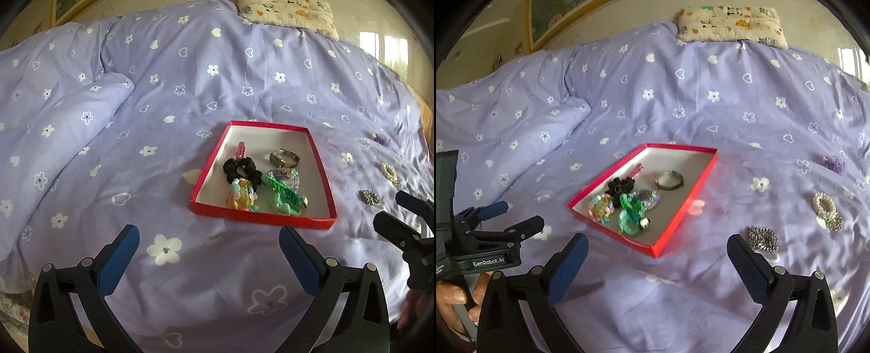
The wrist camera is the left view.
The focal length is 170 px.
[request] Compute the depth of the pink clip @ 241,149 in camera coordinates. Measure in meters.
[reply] about 0.344 m
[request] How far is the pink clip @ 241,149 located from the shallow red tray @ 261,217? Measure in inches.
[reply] about 6.9 in
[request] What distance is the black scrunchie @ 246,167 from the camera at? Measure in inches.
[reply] about 11.4 in
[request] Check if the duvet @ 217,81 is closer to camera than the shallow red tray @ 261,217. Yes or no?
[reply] no
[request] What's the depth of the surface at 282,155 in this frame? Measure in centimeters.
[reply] about 33.3 cm
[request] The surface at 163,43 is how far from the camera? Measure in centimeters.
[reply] about 45.9 cm
